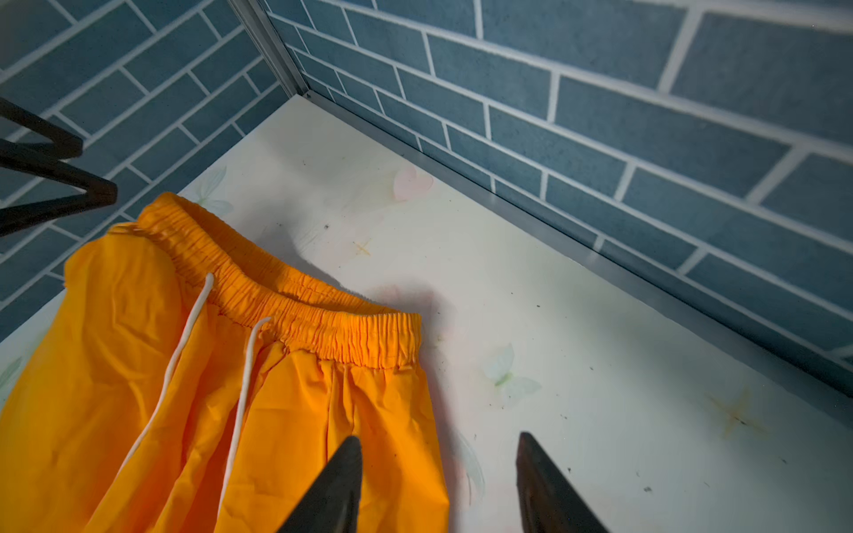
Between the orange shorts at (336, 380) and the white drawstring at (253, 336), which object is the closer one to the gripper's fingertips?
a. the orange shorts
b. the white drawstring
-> a.
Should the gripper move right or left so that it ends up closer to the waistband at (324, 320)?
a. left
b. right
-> a.
